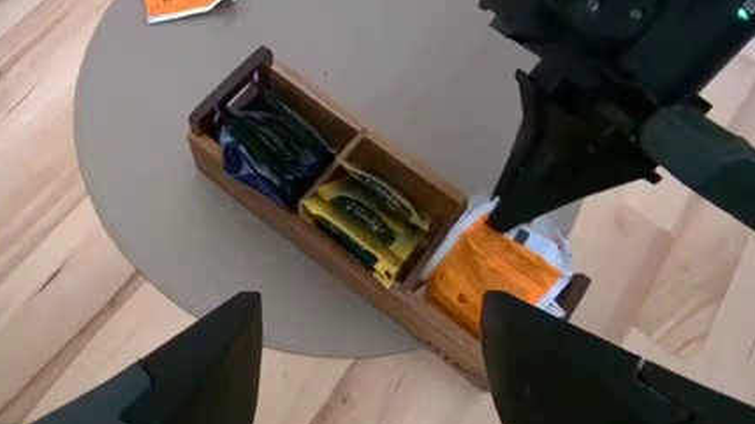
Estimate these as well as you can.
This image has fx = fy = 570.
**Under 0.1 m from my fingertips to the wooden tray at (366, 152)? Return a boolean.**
False

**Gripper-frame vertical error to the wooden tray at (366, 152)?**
Down: 0.027 m

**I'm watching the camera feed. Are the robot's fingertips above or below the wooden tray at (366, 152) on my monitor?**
Below

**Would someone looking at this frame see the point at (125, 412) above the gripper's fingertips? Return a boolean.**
False

